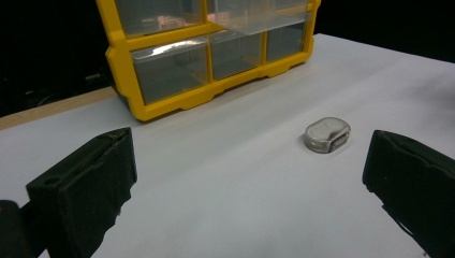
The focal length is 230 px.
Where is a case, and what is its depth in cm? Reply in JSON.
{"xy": [326, 133], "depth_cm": 29.1}
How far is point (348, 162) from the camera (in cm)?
27.3
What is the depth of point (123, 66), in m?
0.287
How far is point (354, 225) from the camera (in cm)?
21.0
